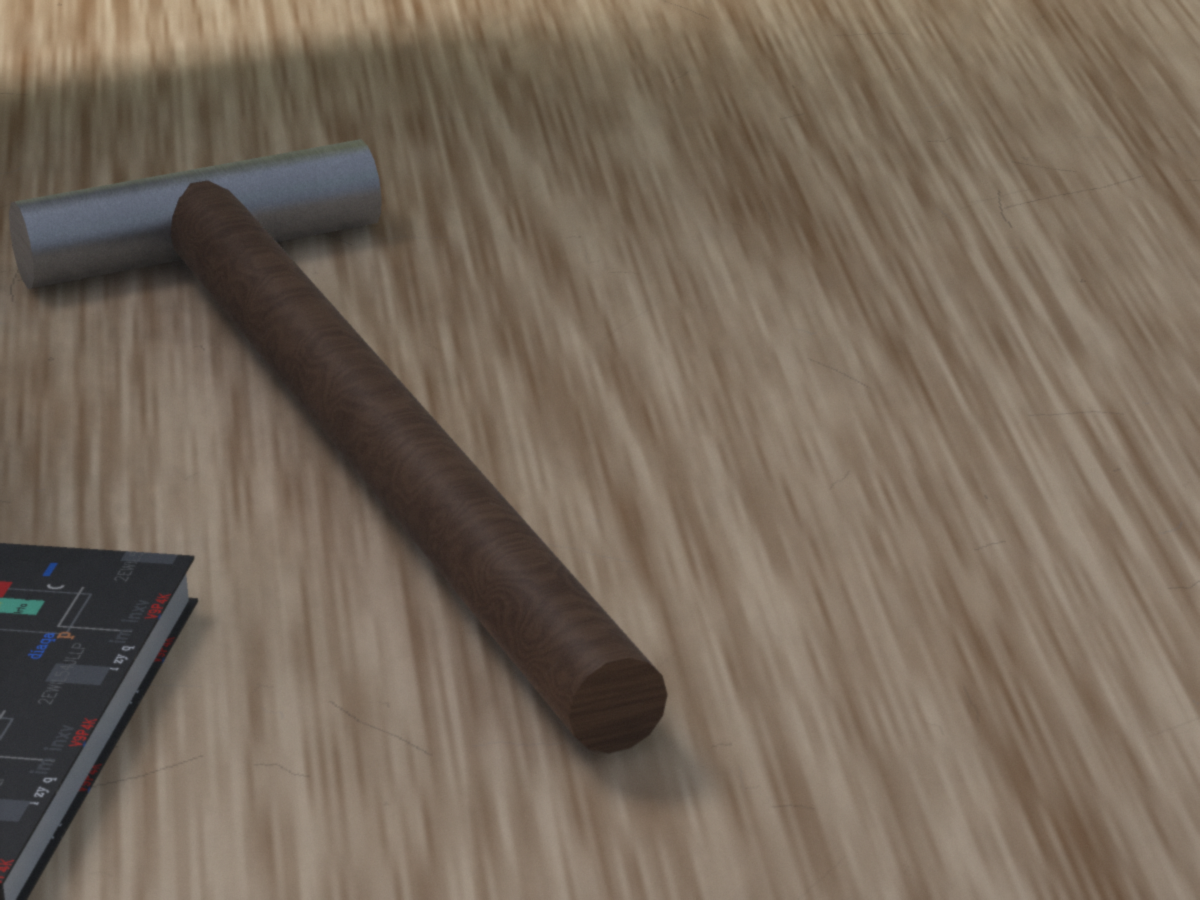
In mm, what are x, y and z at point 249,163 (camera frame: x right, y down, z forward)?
(-107, -87, 1136)

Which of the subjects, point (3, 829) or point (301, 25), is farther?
point (301, 25)

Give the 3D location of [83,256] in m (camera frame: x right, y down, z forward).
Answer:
(-0.154, -0.058, 1.112)

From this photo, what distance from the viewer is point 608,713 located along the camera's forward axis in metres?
0.866

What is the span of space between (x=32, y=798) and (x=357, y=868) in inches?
2.95

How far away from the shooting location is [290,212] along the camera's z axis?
1133 mm

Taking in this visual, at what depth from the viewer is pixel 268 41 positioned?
1306 millimetres

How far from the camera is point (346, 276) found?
112.3 cm

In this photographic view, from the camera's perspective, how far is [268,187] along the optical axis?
3.709ft

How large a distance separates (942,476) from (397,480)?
14.8cm

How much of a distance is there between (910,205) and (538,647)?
32.6 centimetres

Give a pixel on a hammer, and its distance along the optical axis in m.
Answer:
(356, 401), 0.992 m

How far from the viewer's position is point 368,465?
0.975m

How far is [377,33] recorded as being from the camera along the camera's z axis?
1.310 metres

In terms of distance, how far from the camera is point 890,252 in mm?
1128

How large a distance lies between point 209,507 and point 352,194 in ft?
0.586

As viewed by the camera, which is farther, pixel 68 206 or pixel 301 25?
pixel 301 25

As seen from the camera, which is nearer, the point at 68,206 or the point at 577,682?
the point at 577,682
